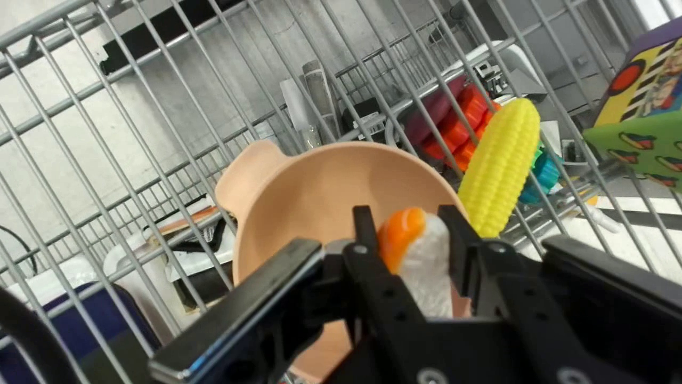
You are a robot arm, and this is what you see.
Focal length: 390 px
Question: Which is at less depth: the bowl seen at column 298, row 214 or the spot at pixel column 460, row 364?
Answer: spot at pixel column 460, row 364

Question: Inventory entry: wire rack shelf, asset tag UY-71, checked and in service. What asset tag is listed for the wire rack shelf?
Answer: UY-71

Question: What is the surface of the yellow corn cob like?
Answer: It is bumpy, with rows of raised kernels.

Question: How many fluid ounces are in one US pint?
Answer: One US pint is 16 US fluid ounces.

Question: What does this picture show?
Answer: A black robotic gripper holds a small orange and white item over a peach-coloured bowl on a metal wire rack, with a yellow corn cob and a colourful box nearby.

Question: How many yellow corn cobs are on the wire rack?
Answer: There is one yellow corn cob.

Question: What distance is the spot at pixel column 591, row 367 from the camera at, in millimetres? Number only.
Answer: 71

